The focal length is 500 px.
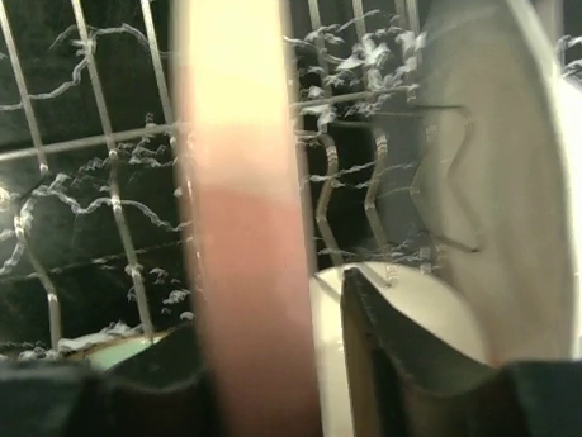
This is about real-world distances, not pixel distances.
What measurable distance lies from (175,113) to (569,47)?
13.72 inches

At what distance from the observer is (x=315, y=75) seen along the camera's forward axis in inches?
12.06

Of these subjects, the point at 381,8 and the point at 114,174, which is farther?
the point at 381,8

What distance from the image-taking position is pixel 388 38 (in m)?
0.327

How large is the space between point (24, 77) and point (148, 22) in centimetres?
6.6

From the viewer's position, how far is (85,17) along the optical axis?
244mm

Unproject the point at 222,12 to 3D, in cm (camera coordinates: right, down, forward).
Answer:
(-1.1, -3.2, 7.7)

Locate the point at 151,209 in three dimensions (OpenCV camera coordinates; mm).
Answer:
(-76, -5, 274)

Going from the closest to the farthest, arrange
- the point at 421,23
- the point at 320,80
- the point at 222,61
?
the point at 222,61 < the point at 320,80 < the point at 421,23

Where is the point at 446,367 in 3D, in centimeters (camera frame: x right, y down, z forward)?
(2.4, 2.3, 7.5)

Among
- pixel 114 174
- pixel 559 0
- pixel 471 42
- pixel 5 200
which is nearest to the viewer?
pixel 471 42

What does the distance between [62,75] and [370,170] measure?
0.194 m

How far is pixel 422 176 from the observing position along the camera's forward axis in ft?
1.094

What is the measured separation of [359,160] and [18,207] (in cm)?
20.2

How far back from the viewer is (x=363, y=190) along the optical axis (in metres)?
0.338

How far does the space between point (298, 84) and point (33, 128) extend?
0.482 feet

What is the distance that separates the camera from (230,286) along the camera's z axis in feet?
0.249

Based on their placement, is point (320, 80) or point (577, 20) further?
point (577, 20)

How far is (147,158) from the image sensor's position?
26.9 cm

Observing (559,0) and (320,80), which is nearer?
(320,80)

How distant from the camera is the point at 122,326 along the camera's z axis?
0.277 m

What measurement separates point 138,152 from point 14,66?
0.225 ft

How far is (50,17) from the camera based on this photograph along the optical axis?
0.778ft
